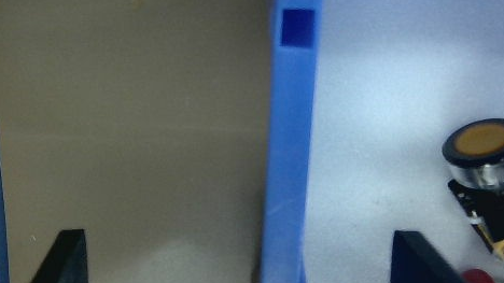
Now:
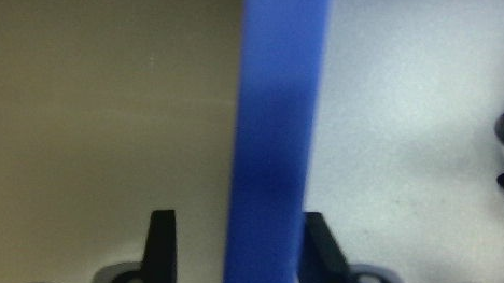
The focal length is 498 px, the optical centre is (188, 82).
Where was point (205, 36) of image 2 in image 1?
[228, 82]
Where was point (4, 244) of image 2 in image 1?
hidden
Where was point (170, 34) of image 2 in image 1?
[201, 81]
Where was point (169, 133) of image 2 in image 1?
[202, 155]
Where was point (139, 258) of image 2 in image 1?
[180, 252]
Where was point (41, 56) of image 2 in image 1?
[102, 100]
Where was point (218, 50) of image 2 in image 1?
[238, 92]
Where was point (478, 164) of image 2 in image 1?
[435, 173]
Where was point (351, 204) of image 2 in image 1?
[342, 206]
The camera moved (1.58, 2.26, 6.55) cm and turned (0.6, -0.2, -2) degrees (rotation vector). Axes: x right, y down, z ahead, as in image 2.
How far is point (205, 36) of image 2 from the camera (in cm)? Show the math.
In image 1: (228, 82)
Lens distortion: small
Without the rotation = (228, 82) rotated by (-0.6, 0.2, 2) degrees = (230, 89)
Disparity in y = 89 − 36 = 53 px
Pixels from centre = 89 − 82 = 7 px
Depth = (focal length × move down − pixels from centre × move ahead) ÷ disparity = (498 × 2.26 − 7 × 6.55) ÷ 53 = (1125.48 − 45.85) ÷ 53 = 1079.63 ÷ 53 = 20.4 cm
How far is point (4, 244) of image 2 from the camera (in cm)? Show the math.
In image 1: hidden, so can't triangulate
Depth by eye ≈ 24.3 cm
